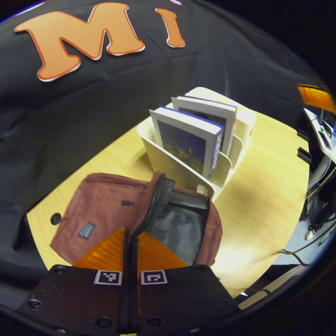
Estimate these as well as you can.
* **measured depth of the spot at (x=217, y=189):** 43 centimetres
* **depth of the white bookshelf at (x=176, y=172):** 38 centimetres
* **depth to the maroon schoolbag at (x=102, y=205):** 35 centimetres
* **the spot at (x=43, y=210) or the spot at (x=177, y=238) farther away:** the spot at (x=43, y=210)
